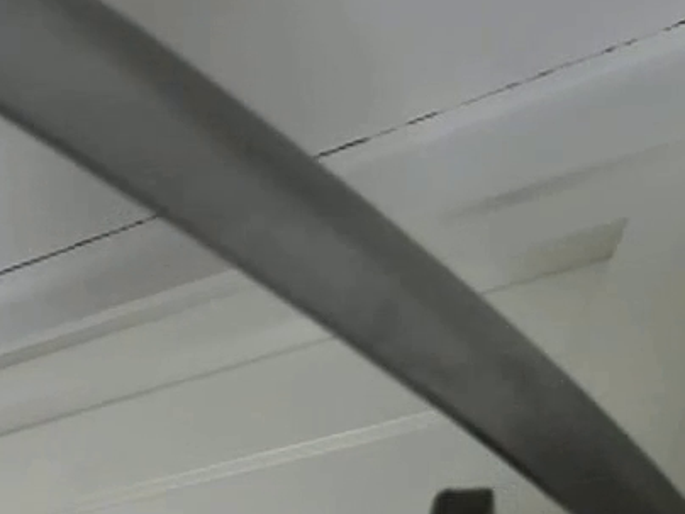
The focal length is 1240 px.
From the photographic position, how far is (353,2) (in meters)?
0.542

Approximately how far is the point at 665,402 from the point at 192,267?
1.421 ft

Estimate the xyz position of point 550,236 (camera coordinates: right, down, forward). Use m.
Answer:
(0.054, -0.006, 0.321)

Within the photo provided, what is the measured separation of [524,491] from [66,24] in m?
0.128

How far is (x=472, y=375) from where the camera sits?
12.8 cm

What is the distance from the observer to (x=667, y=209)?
0.296 meters

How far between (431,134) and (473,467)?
1.086 feet

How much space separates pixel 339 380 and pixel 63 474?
3.54 inches

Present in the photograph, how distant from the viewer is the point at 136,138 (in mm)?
121

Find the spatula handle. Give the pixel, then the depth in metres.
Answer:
(319, 250), 0.124 metres

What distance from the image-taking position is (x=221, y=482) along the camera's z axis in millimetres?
300

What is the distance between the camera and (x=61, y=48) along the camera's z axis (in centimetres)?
12.1

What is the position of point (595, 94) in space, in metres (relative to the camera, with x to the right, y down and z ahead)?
(0.106, -0.068, 0.518)

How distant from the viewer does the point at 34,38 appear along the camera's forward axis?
0.396 ft

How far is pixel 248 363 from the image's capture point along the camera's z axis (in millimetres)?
354
